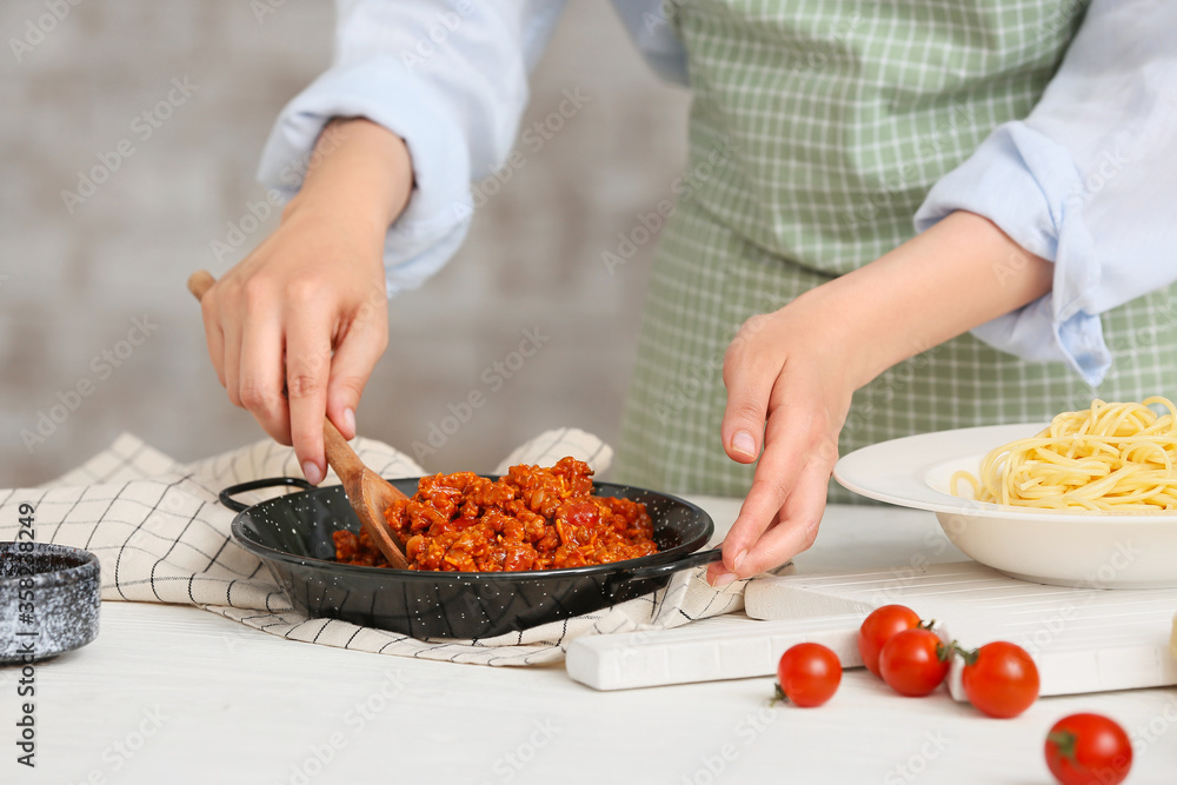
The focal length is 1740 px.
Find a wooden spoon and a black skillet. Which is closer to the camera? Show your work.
Wooden spoon: pixel (348, 472), depth: about 98.5 cm
Black skillet: pixel (450, 593), depth: about 86.4 cm
Comparison: 86.4 < 98.5
Answer: black skillet
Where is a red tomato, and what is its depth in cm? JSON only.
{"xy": [999, 679], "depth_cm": 77.8}
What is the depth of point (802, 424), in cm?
94.3
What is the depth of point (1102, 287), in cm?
106.8
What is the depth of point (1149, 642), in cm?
81.6
